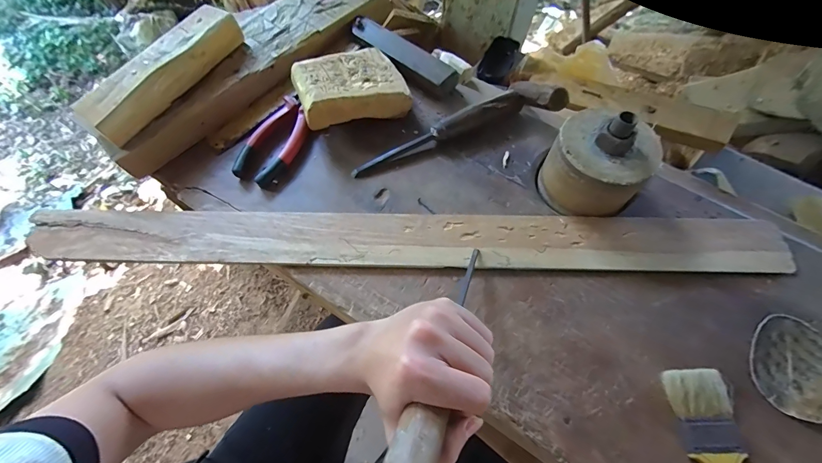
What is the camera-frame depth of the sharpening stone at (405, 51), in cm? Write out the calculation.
Edge pixels: (352, 25), (454, 88)
True span across the view ≈ 17.2 cm
Span in the image = √((454 − 352)² + (88 − 25)²) = 120 px
Focal length ≈ 350 px
Distance = focal length × true span / span in the image = 350 × 17.2 / 120 = 50.2 cm
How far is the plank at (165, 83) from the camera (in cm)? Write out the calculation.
Edge pixels: (90, 131), (232, 17)
True span across the view ≈ 22.7 cm
Span in the image = √((232 − 90)² + (131 − 17)²) = 182 px
Distance = focal length × true span / span in the image = 350 × 22.7 / 182 = 43.7 cm
